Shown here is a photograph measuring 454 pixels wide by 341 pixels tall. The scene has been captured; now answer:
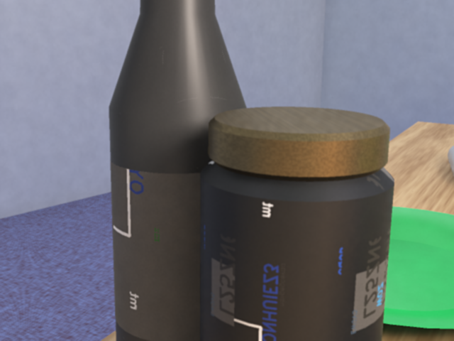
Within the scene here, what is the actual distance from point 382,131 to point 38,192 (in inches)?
110.65

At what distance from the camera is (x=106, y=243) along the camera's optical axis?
2461 millimetres

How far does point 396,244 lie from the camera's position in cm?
49.3

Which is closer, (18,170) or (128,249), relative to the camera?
(128,249)

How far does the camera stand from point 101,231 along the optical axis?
8.521ft

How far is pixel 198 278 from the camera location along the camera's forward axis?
26.4cm

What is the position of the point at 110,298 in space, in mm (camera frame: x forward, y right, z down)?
(1986, -370, 404)

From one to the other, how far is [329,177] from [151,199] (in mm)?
89

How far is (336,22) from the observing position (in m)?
4.28

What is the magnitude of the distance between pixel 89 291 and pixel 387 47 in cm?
278.4

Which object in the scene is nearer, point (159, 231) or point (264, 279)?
point (264, 279)

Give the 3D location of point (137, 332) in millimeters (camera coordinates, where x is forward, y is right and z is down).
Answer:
(273, -39, 70)

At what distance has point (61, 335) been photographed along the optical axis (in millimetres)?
1749

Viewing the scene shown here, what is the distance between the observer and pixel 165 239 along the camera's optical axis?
258 millimetres

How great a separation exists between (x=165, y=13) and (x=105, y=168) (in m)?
2.93

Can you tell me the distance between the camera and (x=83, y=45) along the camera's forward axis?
9.530 ft

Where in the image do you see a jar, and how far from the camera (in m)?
(295, 226), 0.192 m

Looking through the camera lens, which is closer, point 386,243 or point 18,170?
point 386,243
